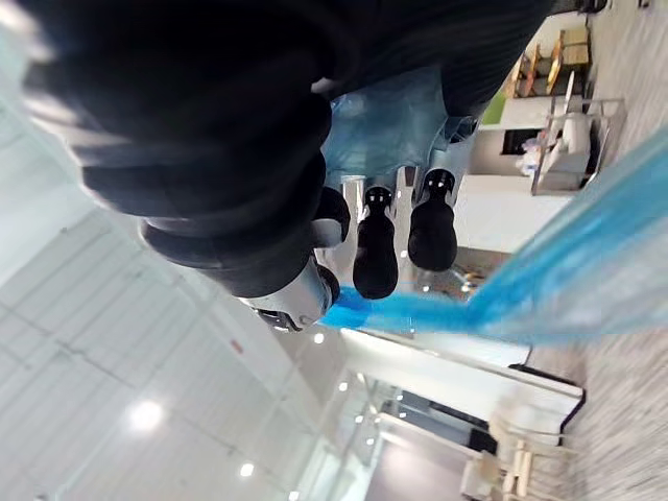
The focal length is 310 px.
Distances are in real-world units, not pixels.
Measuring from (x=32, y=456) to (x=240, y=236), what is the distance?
292.3cm

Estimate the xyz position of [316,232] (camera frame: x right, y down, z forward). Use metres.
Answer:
(-0.002, -0.009, 0.092)

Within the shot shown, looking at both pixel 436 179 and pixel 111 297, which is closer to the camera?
pixel 436 179

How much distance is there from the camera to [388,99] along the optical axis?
0.298ft

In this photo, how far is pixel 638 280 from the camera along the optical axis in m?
0.12

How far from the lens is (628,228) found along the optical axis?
9.8 centimetres

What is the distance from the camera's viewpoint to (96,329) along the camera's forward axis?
7.332 ft

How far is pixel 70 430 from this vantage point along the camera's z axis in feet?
6.97

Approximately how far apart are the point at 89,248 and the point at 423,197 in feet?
8.64

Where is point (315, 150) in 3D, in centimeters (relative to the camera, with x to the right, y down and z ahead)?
(-0.2, -2.0, 5.7)

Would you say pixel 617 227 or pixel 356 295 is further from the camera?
pixel 356 295

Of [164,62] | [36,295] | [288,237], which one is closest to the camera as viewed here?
[164,62]

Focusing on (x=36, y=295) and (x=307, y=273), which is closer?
(x=307, y=273)

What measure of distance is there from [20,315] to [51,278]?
0.27 meters

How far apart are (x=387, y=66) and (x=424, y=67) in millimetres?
10

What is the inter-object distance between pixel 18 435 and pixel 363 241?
9.249ft

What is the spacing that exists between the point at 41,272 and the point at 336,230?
2.60m

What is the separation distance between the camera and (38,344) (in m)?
1.98

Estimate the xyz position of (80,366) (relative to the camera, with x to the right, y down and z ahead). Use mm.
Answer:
(-1688, 721, 2170)

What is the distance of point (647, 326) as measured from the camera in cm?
14.6

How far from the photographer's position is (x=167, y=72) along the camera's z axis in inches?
1.53

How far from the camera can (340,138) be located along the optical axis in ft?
0.33

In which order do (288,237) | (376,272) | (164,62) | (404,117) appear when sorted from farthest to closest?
(376,272) → (404,117) → (288,237) → (164,62)
